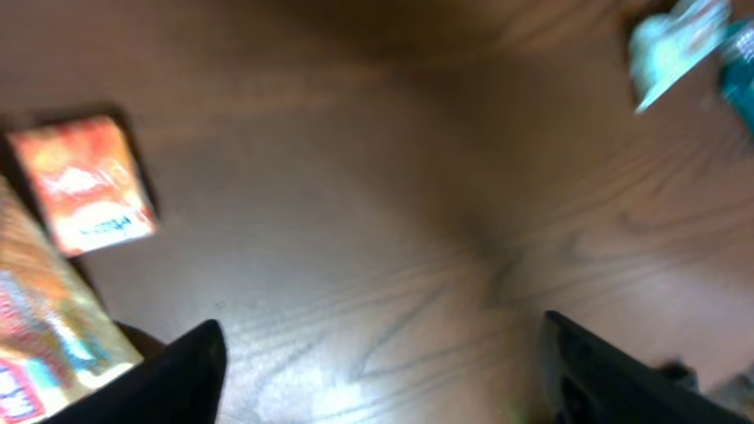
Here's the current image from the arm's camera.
Q: Along the hand's own axes, what displacement gets it to the packet seen at (74, 153) in mm? No need to be exact.
A: 177 to the left, 9 up, 143 forward
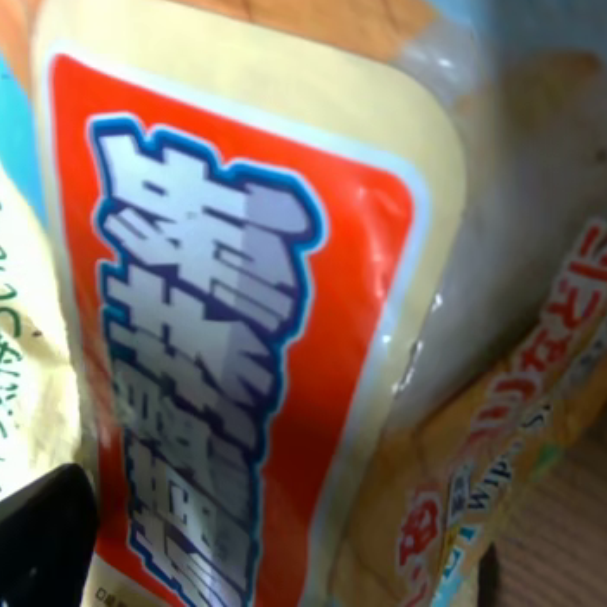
Q: Along the hand's own axes, what displacement gets it to the packet seen at (277, 203) in mm? No need to be exact.
A: 7 to the left, 57 up, 20 back
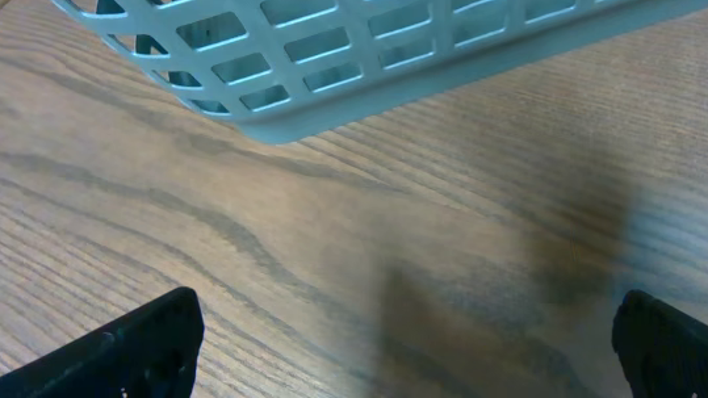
Q: Along the hand's own axes, what displacement gets it to the basket seen at (301, 25) in mm? No need to be exact.
A: 39 to the left, 48 up, 98 forward
